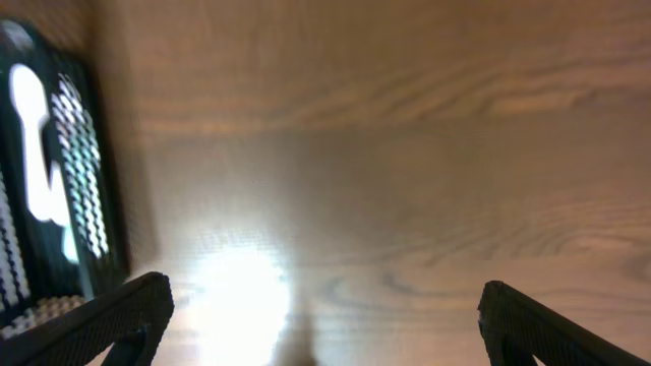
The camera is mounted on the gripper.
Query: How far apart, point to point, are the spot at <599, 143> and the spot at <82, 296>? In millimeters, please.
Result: 633mm.
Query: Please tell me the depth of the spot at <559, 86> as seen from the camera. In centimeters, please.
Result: 36.9cm.
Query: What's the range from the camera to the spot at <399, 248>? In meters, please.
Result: 0.397m.
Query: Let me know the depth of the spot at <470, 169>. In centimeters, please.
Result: 38.3cm.
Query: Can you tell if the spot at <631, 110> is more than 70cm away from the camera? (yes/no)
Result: No.
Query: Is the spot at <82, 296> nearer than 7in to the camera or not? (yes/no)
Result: No.
